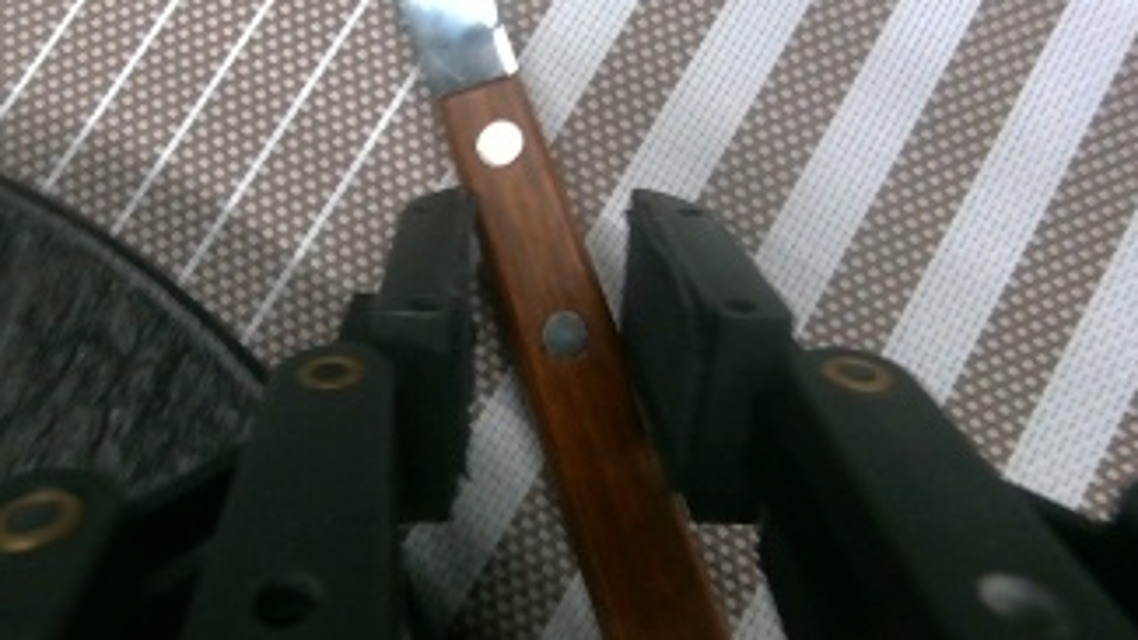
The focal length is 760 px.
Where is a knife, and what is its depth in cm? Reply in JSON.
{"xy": [646, 582], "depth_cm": 8.5}
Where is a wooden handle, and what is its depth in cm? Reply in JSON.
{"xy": [621, 508], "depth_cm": 8.7}
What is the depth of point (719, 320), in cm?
7.2
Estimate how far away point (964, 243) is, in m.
0.109
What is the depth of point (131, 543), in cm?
6.0
